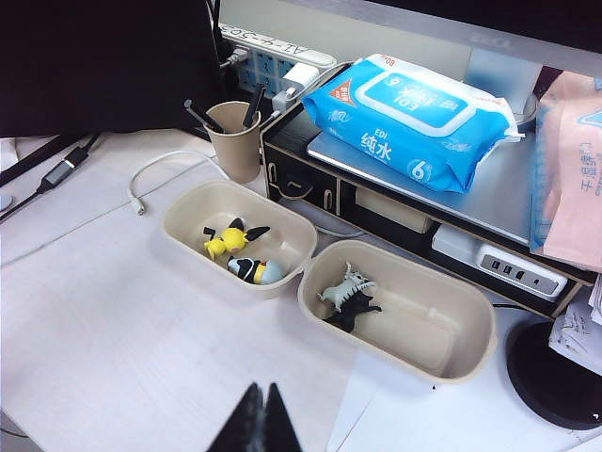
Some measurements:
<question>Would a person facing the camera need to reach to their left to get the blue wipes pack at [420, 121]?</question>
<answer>yes</answer>
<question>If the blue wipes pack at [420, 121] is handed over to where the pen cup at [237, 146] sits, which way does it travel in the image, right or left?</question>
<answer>left</answer>
